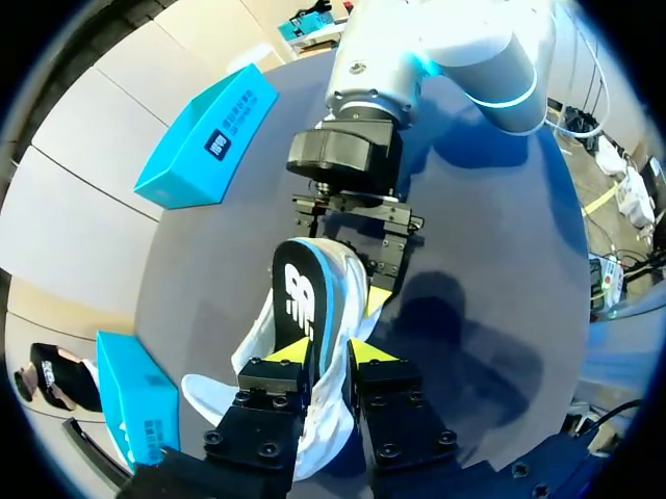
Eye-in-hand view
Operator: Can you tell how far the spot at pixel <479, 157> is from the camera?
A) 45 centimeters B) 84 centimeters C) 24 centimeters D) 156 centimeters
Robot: C
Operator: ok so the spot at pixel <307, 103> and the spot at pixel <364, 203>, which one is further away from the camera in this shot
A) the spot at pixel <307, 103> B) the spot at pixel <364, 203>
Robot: A
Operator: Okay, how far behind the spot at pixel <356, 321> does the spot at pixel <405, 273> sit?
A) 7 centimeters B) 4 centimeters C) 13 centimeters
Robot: A
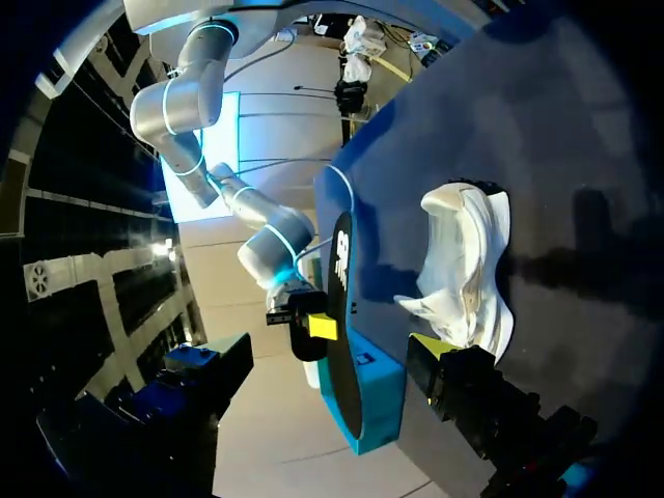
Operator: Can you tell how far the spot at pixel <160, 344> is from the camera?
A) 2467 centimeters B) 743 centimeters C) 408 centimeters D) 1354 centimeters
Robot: C
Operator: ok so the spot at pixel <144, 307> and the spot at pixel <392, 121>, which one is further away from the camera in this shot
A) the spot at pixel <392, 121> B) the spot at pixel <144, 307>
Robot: B
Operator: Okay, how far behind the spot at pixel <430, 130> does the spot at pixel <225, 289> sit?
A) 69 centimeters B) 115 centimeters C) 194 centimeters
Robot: C
